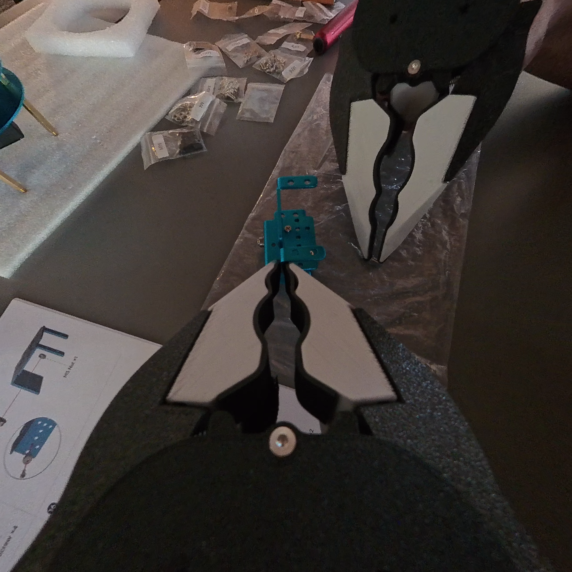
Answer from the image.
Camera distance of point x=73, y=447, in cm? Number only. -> 15.0
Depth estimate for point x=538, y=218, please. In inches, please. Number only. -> 8.0
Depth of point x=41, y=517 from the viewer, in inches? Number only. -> 5.4
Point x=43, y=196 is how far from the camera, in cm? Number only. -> 21.3
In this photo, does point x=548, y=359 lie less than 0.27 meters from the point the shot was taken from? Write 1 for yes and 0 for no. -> 1
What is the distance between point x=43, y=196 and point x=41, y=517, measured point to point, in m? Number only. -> 0.237
